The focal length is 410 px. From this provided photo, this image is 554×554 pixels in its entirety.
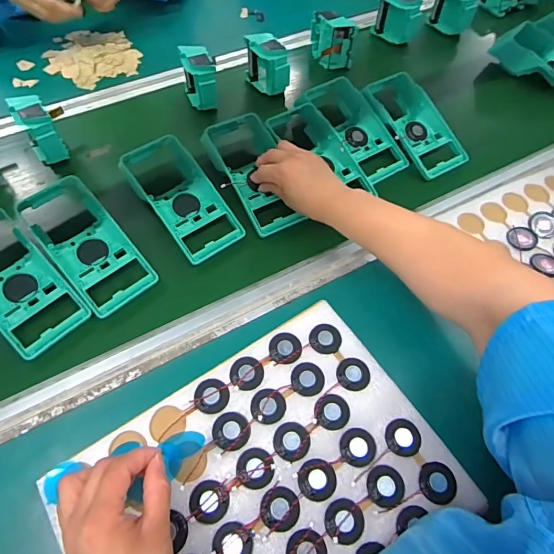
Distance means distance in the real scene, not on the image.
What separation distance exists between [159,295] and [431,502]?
352 millimetres

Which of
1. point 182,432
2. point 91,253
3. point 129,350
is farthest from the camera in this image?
point 91,253

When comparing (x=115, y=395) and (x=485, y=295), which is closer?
(x=485, y=295)

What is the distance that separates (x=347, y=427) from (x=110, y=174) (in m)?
0.46

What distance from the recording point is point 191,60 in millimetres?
599

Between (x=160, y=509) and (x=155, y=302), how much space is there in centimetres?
24.0

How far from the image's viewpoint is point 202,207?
0.52 metres

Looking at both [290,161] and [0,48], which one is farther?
[0,48]

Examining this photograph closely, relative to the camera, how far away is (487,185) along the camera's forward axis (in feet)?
1.90

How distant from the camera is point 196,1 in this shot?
35.94 inches

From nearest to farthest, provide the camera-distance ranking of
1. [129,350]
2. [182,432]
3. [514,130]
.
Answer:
[182,432] < [129,350] < [514,130]

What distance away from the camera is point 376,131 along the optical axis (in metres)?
0.61

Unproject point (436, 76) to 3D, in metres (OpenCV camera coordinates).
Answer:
(0.302, -0.380, 0.770)

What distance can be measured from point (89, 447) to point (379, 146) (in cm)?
52.6

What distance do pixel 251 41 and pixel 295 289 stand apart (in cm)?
41.2

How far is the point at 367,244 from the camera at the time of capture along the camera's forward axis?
443mm

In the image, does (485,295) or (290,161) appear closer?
(485,295)

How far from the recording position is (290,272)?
491mm

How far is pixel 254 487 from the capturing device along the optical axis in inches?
14.36

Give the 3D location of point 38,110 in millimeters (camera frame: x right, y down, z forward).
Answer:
(-312, -217, 532)

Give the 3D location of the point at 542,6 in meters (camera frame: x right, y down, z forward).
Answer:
(0.559, -0.570, 0.854)

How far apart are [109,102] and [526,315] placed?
0.67 m

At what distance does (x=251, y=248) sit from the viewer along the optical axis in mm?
521
